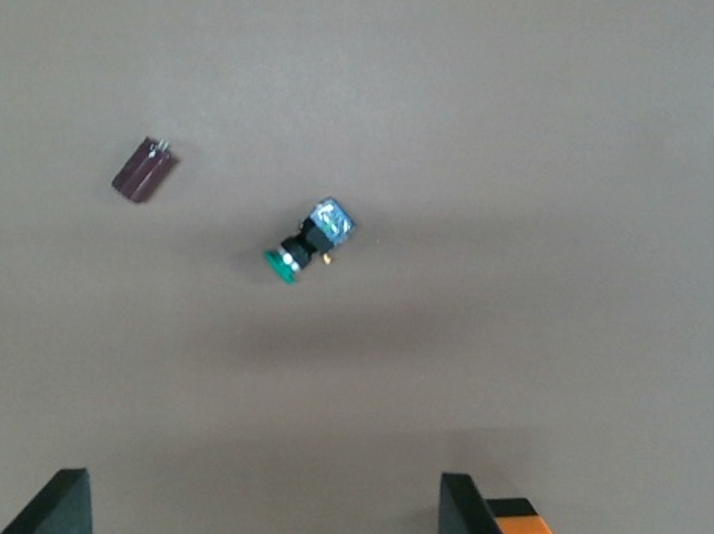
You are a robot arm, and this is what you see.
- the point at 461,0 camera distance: 503 millimetres
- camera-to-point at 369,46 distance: 502 millimetres
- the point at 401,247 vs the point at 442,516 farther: The point at 401,247
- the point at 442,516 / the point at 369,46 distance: 434 millimetres
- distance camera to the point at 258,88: 500 millimetres
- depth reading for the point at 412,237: 536 millimetres
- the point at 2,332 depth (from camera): 517 millimetres
